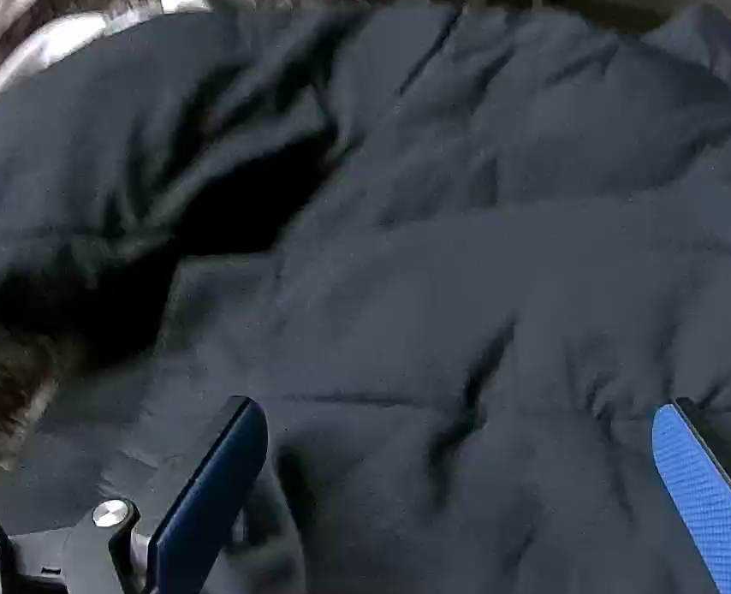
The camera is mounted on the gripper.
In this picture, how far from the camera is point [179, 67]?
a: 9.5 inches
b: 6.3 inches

a: 9.5 inches

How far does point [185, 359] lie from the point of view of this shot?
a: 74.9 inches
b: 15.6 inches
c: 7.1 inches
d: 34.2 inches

c: 7.1 inches

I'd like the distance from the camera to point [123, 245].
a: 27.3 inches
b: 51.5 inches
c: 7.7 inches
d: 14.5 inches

c: 7.7 inches

